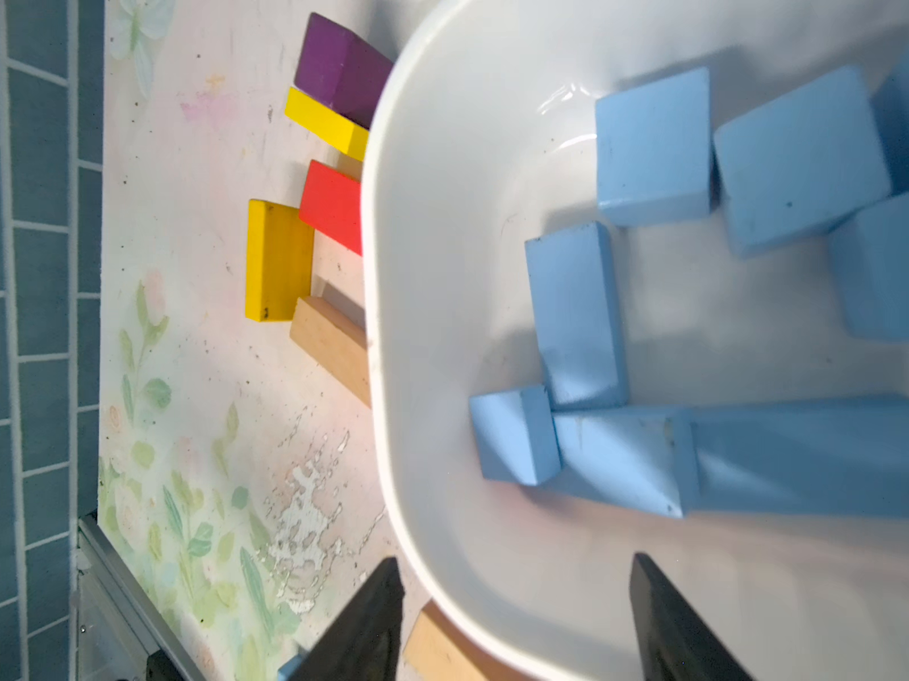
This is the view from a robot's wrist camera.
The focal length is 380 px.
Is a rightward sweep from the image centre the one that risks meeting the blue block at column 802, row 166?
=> yes
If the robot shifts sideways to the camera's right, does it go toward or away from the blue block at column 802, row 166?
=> toward
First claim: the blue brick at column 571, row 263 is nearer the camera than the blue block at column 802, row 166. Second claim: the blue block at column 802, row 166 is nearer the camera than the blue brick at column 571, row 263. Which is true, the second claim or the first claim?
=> the second claim
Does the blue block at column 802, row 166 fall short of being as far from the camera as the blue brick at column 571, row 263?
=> yes
